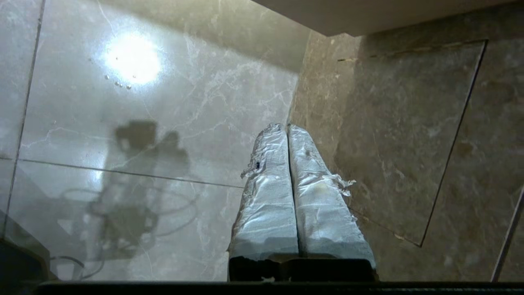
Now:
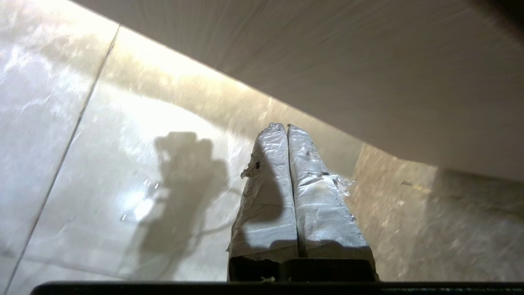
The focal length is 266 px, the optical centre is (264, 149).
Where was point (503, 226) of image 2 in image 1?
[400, 62]
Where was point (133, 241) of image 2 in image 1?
[117, 139]
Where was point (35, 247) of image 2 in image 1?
[28, 149]
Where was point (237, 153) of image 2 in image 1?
[196, 54]
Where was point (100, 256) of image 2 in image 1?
[90, 154]
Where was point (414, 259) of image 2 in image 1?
[347, 113]
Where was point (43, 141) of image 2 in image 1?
[8, 49]
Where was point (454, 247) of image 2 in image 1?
[372, 91]
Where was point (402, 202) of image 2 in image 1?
[338, 75]
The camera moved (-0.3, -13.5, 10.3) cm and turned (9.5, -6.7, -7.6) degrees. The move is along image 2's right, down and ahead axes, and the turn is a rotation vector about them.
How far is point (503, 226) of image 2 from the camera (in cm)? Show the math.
Match in image 1: (400, 62)
Lens distortion: small
Without the rotation = (400, 62) rotated by (-9.5, 6.7, 7.6) degrees = (444, 125)
Shift in y = 125 - 226 = -101 px
Pixels from centre = 125 - 149 = -24 px
Depth = (focal length · move down - pixels from centre · move ahead) / shift = (266 · (-13.5) - (-24) · 10.3) / (-101) = (-3591 - (-247.2)) / (-101) = -3343.8 / (-101) = 33.1 cm
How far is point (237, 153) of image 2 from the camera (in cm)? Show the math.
Match in image 1: (196, 54)
Lens distortion: small
Without the rotation = (196, 54) rotated by (-9.5, 6.7, 7.6) degrees = (240, 97)
Shift in y = 97 - 153 = -56 px
Pixels from centre = 97 - 149 = -52 px
Depth = (focal length · move down - pixels from centre · move ahead) / shift = (266 · (-13.5) - (-52) · 10.3) / (-56) = (-3591 - (-535.6)) / (-56) = -3055.4 / (-56) = 54.6 cm
